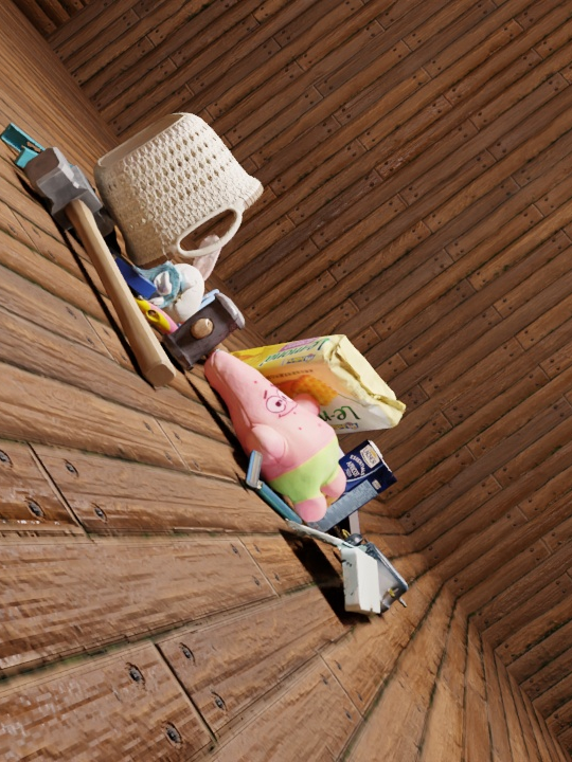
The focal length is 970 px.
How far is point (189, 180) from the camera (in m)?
1.140
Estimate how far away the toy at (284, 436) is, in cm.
117.0
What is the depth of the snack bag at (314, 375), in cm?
130.7
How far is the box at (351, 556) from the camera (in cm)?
110.6
